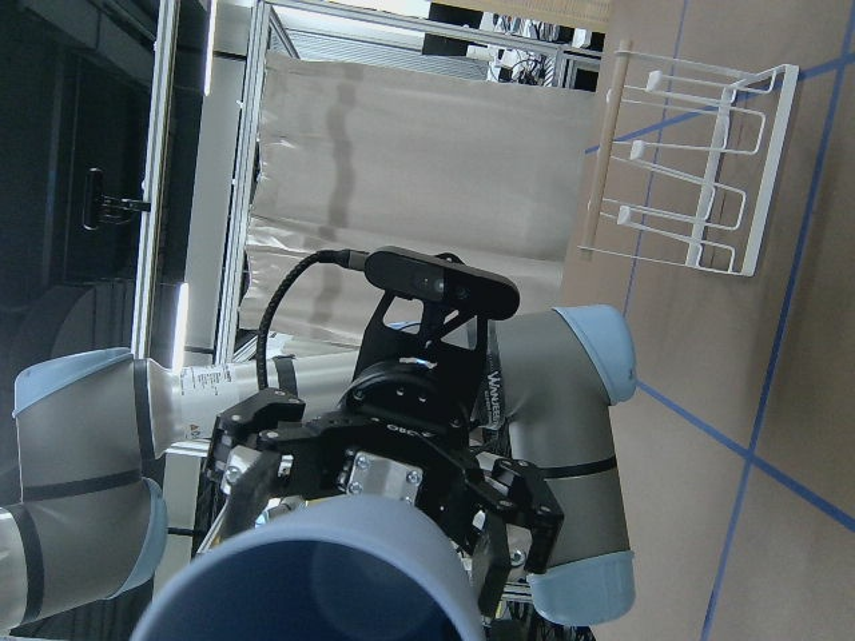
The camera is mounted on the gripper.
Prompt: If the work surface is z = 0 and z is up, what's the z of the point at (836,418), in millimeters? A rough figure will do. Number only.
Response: 0

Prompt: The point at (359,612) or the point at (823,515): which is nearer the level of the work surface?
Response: point at (823,515)

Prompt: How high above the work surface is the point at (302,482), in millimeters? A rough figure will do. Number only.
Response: 421

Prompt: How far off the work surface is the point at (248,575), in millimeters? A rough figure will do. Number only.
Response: 423

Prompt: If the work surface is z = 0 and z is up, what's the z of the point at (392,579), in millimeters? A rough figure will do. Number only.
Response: 382

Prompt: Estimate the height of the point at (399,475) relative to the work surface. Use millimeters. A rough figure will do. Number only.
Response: 382

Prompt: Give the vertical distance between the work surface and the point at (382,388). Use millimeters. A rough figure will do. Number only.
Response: 393

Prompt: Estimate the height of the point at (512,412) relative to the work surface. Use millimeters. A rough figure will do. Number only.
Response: 300

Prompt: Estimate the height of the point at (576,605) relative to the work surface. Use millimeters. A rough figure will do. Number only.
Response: 248

